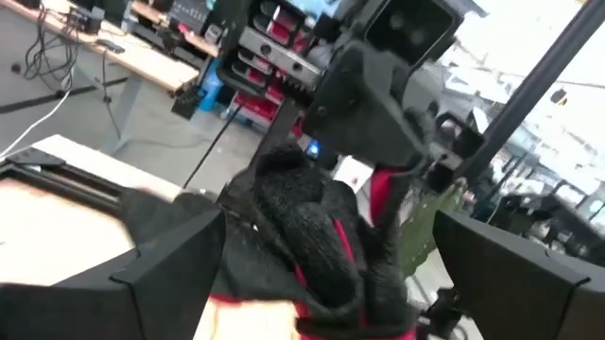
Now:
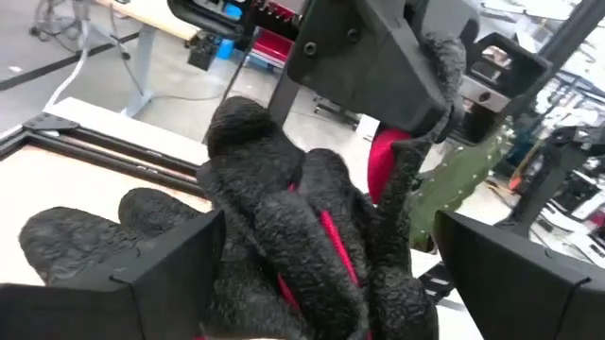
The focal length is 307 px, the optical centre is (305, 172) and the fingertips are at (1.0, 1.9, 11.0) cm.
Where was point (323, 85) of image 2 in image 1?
[330, 137]
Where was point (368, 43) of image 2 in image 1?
[365, 110]
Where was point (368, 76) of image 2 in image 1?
[367, 132]
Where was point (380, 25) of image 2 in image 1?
[376, 99]
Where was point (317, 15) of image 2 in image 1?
[328, 88]
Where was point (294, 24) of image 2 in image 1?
[307, 93]
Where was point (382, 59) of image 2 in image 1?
[378, 122]
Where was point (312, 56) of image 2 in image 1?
[322, 116]
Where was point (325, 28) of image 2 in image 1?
[333, 98]
